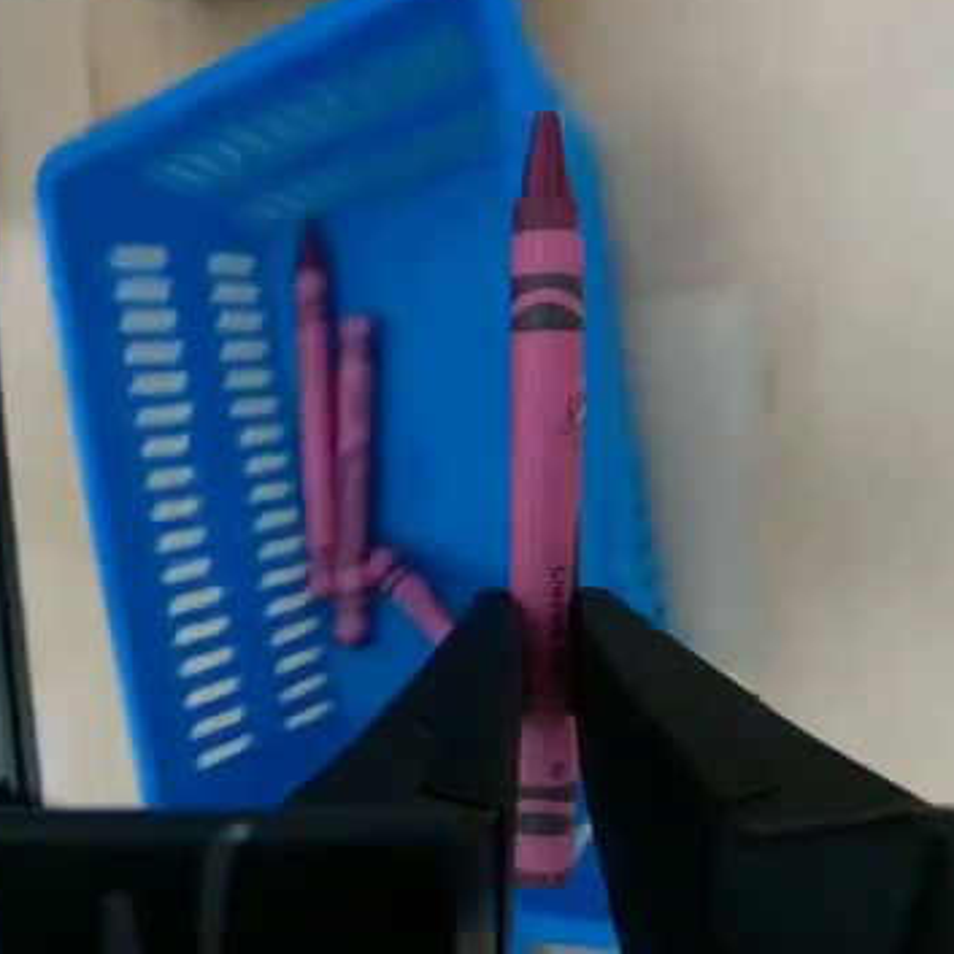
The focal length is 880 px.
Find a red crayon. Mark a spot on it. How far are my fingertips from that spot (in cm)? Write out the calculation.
Where the fingertips would meet: at (558, 623), depth ~ 10.9 cm
Red crayon: at (355, 377), depth ~ 20.5 cm
Forward = object depth - fingertip depth = 20.5 - 10.9 = 9.6 cm
Right of the fingertips ~ -3.8 cm
Down from the fingertips ~ -4.1 cm
Distance = sqrt(forward**2 + right**2 + down**2) = sqrt(9.6**2 + (-3.8)**2 + (-4.1)**2) = 11.1 cm
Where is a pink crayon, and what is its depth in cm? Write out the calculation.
Location: (547, 317)
Opposite edges: (547, 114), (547, 885)
Size in pixels = 885 - 114 = 771 px
Actual size ~ 8.9 cm
Depth = focal length * actual size / size in pixels = 880 * 8.9 / 771 = 10.2 cm
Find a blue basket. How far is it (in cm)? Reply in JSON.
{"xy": [355, 125], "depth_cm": 17.0}
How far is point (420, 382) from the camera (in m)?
0.204
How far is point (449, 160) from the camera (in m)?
0.186
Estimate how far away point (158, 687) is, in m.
0.185
